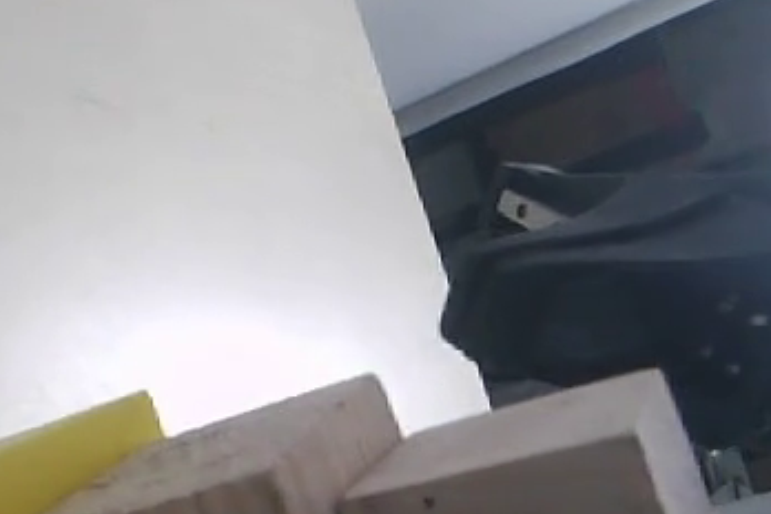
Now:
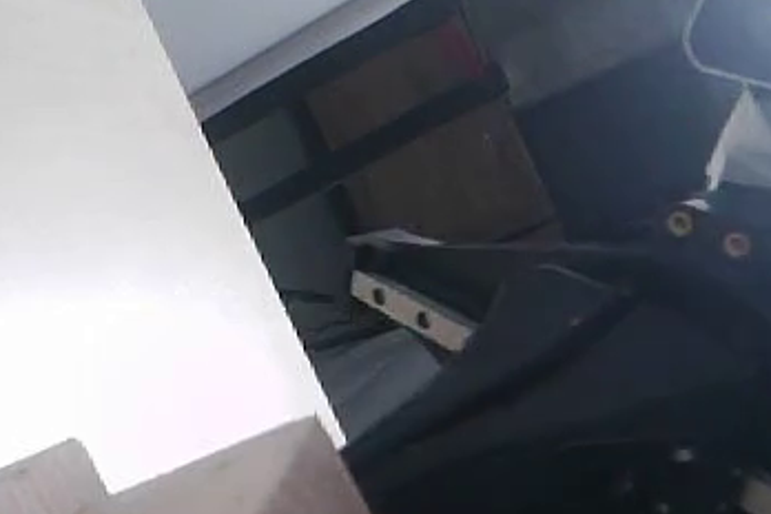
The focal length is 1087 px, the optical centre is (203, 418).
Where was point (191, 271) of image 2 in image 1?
[381, 284]
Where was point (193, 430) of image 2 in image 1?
hidden
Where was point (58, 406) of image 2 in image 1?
[251, 398]
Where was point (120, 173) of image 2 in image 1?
[325, 182]
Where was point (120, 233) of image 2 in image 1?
[320, 240]
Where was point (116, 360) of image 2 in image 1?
[305, 361]
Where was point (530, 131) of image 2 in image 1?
hidden
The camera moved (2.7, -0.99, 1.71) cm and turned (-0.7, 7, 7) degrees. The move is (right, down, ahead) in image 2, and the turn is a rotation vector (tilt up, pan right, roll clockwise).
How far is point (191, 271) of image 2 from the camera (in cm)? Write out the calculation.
Same point in image 1: (381, 284)
Lens distortion: small
Corrected for the turn = (381, 284) rotated by (0.7, -7, -7) degrees = (229, 260)
Shift in x = 229 − 191 = 38 px
Pixels from centre = 229 − 203 = 26 px
Depth = (focal length × move right − pixels from centre × move ahead) ÷ shift = (1087 × 2.7 − 26 × 1.71) ÷ 38 = (2934.9 − 44.46) ÷ 38 = 2890.44 ÷ 38 = 76.1 cm
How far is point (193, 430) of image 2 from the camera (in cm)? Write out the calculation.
Same point in image 1: hidden, so can't triangulate
Depth by eye ≈ 67.9 cm
